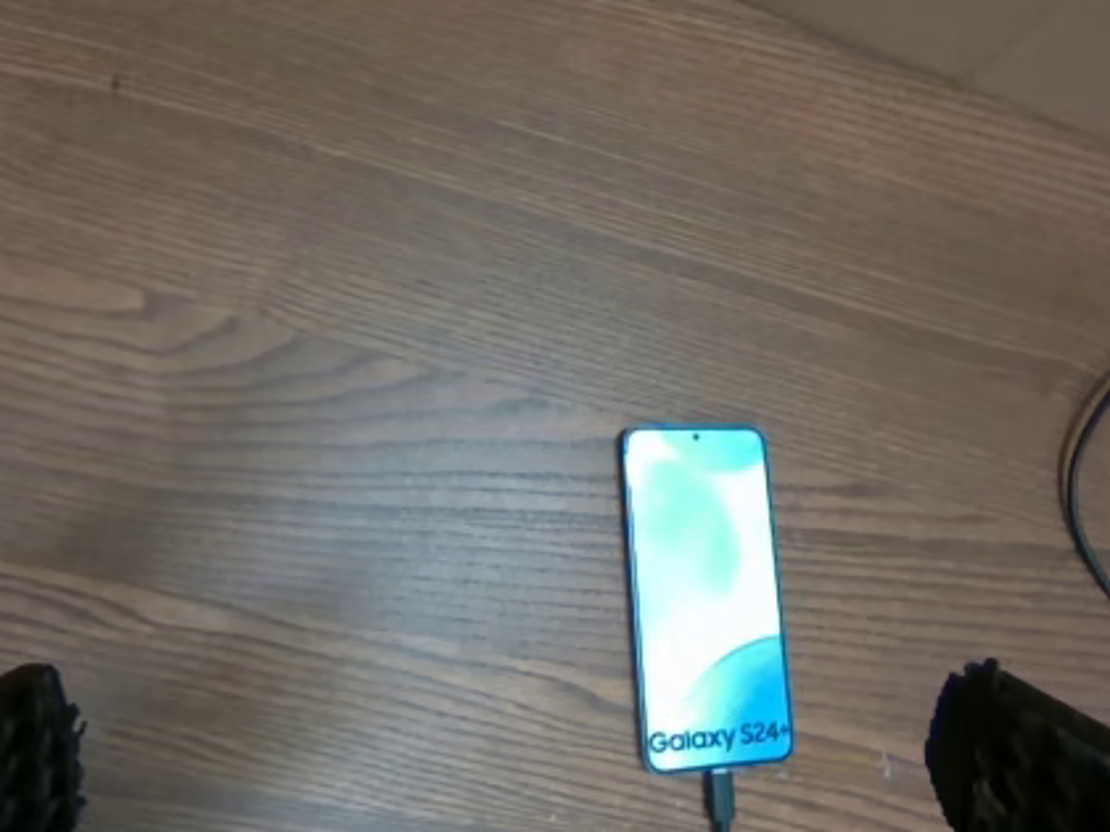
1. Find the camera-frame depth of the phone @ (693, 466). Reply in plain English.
The distance from the camera to the phone @ (693, 466) is 41.3 cm.
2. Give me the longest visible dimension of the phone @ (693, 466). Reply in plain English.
The longest side of the phone @ (693, 466) is approximately 15.8 cm.
